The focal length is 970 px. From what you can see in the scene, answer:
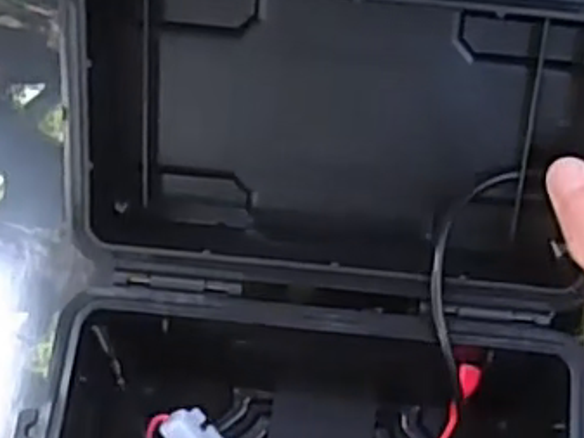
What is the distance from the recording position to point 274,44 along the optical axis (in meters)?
0.329

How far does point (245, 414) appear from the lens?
38.0 centimetres

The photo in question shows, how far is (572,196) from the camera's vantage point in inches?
11.62

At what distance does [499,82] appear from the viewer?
32.1cm

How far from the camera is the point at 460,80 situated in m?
0.322

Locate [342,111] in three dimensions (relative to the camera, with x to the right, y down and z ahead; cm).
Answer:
(1.8, -3.6, 33.3)

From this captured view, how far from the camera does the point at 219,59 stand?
13.02 inches

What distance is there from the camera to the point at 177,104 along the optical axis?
0.335 meters

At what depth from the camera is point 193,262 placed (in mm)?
321

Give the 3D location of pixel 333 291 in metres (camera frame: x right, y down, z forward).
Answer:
(0.014, 0.025, 0.323)

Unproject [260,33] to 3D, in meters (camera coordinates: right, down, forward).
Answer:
(-0.010, -0.061, 0.327)

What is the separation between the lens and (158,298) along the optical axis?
1.059 feet

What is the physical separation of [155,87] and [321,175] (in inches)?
2.49
